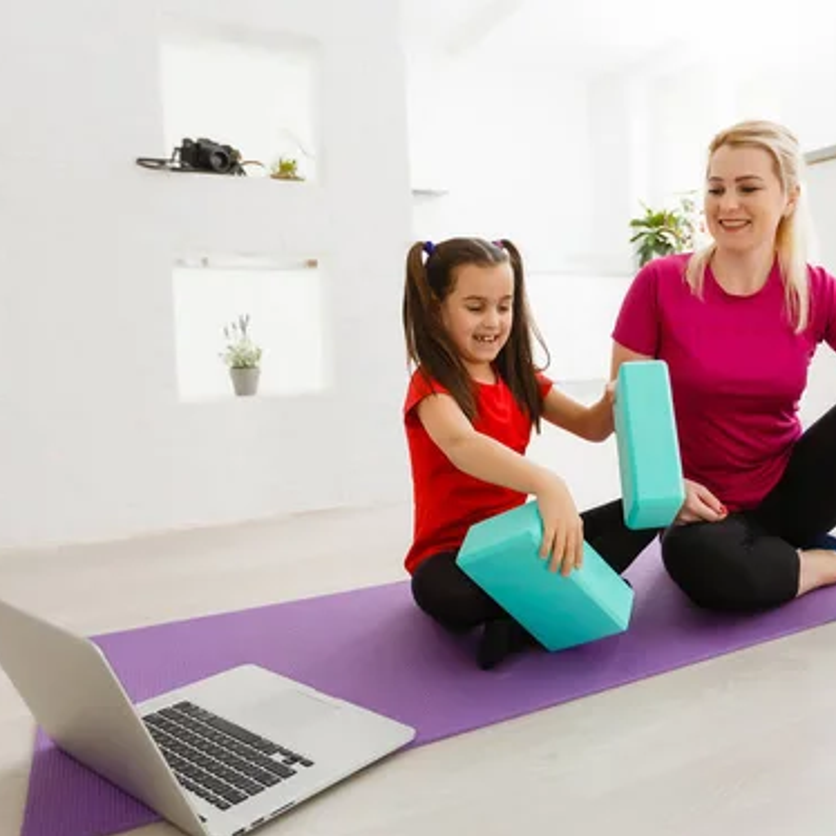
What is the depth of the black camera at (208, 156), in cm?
258.2
